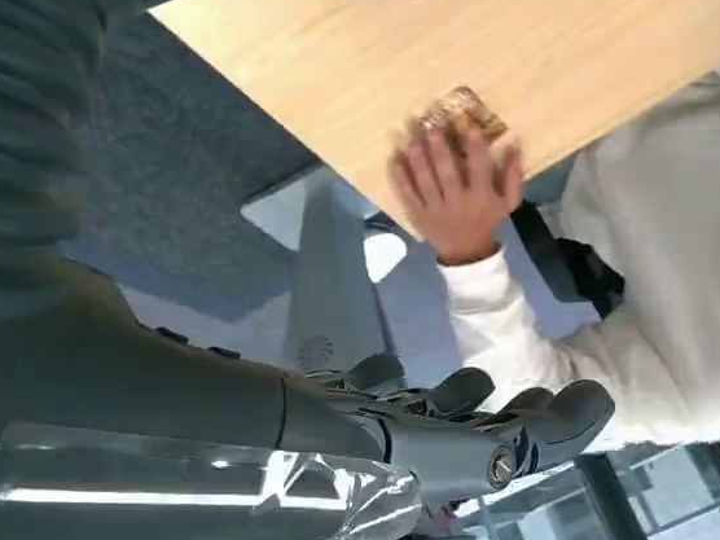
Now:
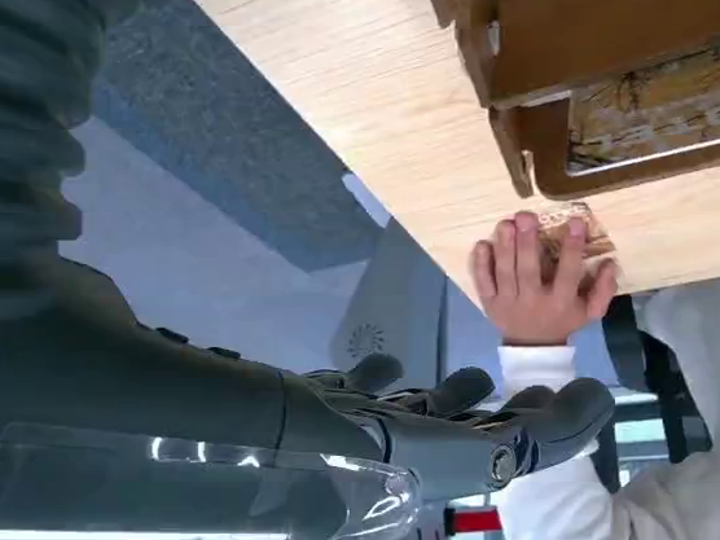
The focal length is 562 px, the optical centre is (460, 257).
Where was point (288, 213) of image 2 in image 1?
[197, 266]
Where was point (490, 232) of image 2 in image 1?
[398, 143]
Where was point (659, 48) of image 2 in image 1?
out of view
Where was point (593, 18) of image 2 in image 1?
out of view
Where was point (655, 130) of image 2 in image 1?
out of view
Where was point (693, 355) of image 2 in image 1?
[606, 235]
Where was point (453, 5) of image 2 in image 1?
out of view
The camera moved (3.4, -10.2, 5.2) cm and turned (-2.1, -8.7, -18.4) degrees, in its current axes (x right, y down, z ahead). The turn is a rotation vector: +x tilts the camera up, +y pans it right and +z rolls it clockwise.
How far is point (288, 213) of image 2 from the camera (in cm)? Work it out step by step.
In image 1: (197, 266)
Lens distortion: small
Without the rotation = (197, 266) rotated by (2.1, 8.7, 18.4) degrees = (306, 180)
Shift in y = 180 - 213 = -33 px
Pixels from centre = 180 - 257 = -77 px
Depth = (focal length * move down - pixels from centre * move ahead) / shift = (562 * (-10.2) - (-77) * 5.2) / (-33) = (-5732.4 - (-400.4)) / (-33) = -5332 / (-33) = 161.6 cm
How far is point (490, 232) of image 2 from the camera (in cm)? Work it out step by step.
In image 1: (398, 143)
Lens distortion: small
Without the rotation = (398, 143) rotated by (2.1, 8.7, 18.4) degrees = (525, 121)
Shift in y = 121 - 232 = -111 px
Pixels from centre = 121 - 257 = -136 px
Depth = (focal length * move down - pixels from centre * move ahead) / shift = (562 * (-10.2) - (-136) * 5.2) / (-111) = (-5732.4 - (-707.2)) / (-111) = -5025.2 / (-111) = 45.3 cm
